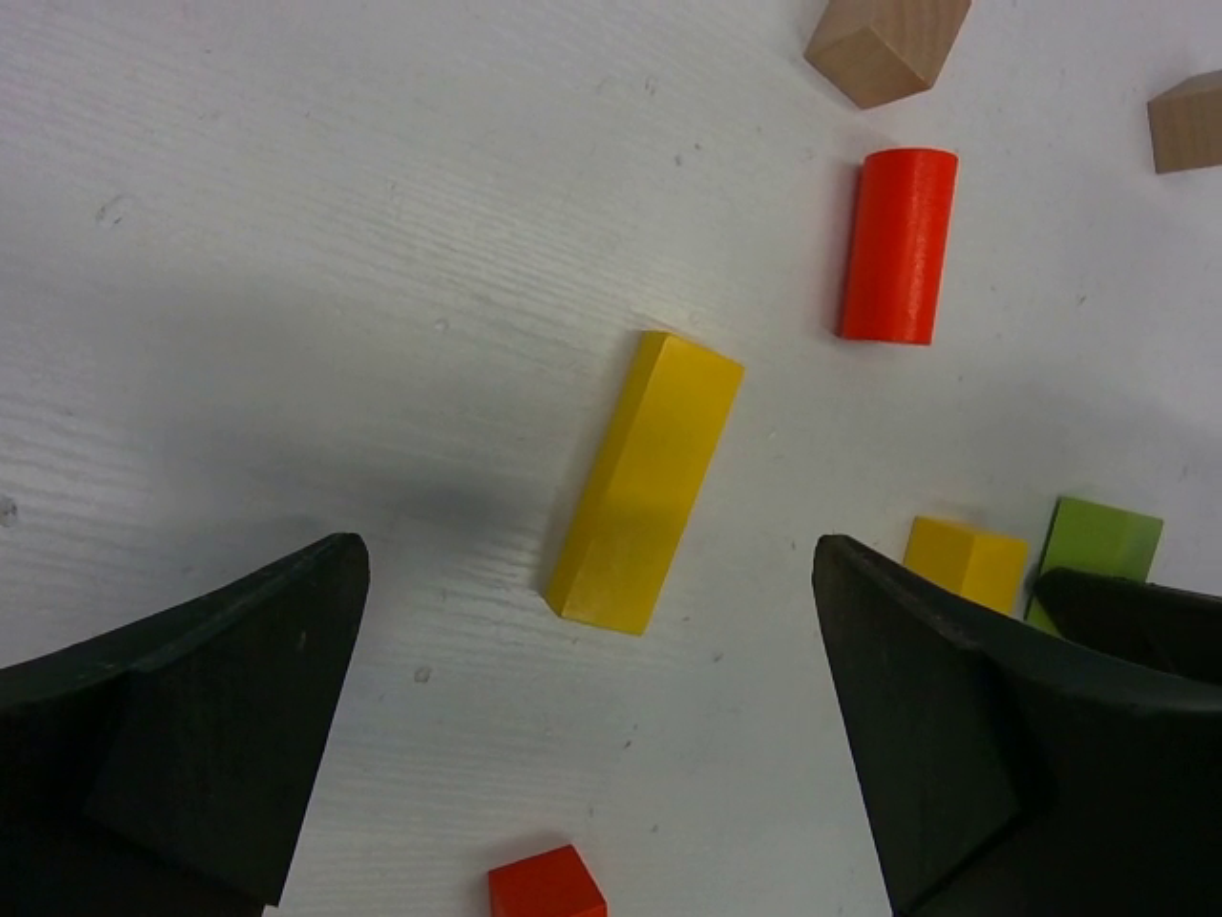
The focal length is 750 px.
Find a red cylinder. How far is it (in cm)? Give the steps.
Position in the image: (898, 245)
Edges: (884, 340), (910, 147)
Apparent size = √((910 - 884)² + (340 - 147)²) = 195 px
Actual size ≈ 5.0 cm
Distance from the camera = focal length · actual size / apparent size = 750 · 5.0 / 195 = 19.2 cm
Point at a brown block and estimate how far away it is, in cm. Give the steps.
Position in the image: (884, 42)
Edges: (804, 54), (948, 54)
Apparent size = 948 - 804 = 144 px
Actual size ≈ 3.5 cm
Distance from the camera = focal length · actual size / apparent size = 750 · 3.5 / 144 = 18.2 cm
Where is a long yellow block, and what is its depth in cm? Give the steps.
Position in the image: (646, 478)
Edges: (589, 626), (696, 344)
Apparent size = √((696 - 589)² + (626 - 344)²) = 302 px
Actual size ≈ 7.5 cm
Distance from the camera = focal length · actual size / apparent size = 750 · 7.5 / 302 = 18.6 cm
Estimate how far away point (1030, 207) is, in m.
0.24
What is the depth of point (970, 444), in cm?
24.6
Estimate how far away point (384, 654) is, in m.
0.18
